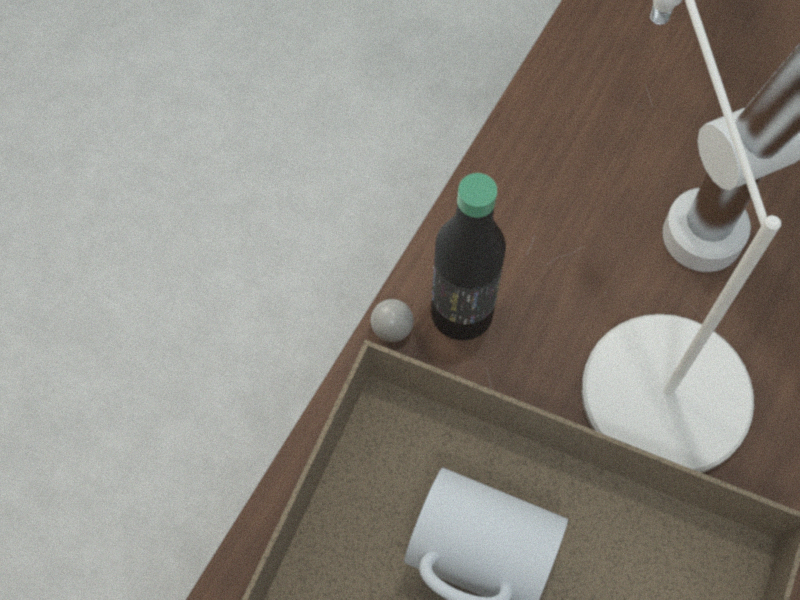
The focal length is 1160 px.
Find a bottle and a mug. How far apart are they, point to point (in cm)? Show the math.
Bottle: at (468, 262), depth ≈ 95.7 cm
Mug: at (483, 541), depth ≈ 92.7 cm
Gap across the image ≈ 22.5 cm
Depth gap = 95.7 - 92.7 = 3.0 cm
Total distance = sqrt(gap across the image^2 + depth gap^2) = sqrt(22.5^2 + 3.0^2) = 22.7 cm
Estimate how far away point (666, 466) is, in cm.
97.1
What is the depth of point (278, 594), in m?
0.991
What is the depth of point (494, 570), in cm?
92.6
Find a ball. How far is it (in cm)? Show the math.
Location: (392, 320)
Edges: (371, 320), (413, 320)
Apparent size = 413 - 371 = 42 px
Physical size ≈ 3.9 cm
Depth = focal length * physical size / apparent size = 1160 * 3.9 / 42 = 107.7 cm
